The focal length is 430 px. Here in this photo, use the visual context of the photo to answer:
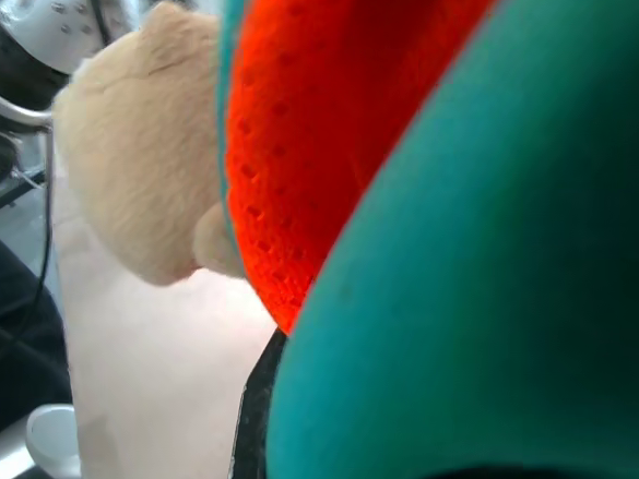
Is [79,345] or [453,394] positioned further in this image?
[79,345]

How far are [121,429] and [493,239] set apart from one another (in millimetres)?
280

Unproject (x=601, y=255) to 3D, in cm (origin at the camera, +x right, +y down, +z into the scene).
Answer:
(3.5, 0.2, 5.4)

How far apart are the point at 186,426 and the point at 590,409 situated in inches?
9.71

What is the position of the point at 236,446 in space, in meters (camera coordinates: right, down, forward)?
(-0.014, 0.035, 0.071)

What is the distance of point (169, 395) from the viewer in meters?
0.271

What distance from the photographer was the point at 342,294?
0.063m

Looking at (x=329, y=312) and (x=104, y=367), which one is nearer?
(x=329, y=312)

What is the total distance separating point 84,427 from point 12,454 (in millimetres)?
148

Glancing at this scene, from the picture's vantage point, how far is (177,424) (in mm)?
258

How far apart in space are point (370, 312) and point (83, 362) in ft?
1.008

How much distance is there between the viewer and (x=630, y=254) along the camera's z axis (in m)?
0.053

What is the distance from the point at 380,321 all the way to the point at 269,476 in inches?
1.28

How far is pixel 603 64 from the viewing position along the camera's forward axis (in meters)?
0.048

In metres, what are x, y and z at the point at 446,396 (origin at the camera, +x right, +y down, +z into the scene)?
(0.018, 0.022, 0.061)

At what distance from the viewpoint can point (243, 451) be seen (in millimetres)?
71

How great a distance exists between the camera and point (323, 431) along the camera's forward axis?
66mm

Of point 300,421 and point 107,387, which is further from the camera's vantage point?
point 107,387

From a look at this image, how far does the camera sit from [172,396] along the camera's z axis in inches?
10.65

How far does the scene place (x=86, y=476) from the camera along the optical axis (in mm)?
247

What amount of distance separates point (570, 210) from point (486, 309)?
0.016m
